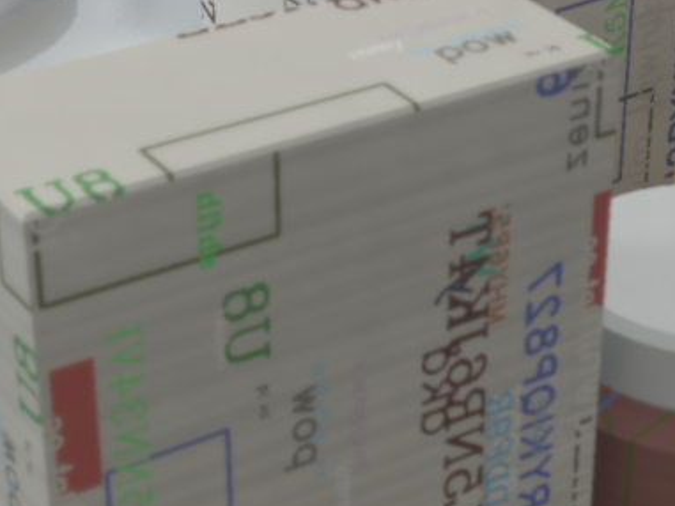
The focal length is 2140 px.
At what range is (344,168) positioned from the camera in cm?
29.3

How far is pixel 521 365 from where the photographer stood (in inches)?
12.99

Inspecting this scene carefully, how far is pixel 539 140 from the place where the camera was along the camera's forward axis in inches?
12.26

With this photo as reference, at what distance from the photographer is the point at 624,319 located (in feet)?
1.144

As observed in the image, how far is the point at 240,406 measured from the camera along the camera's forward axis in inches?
11.88

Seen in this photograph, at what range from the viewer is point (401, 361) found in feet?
1.034

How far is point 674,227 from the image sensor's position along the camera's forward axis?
0.375 metres

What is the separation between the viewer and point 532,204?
0.316 meters
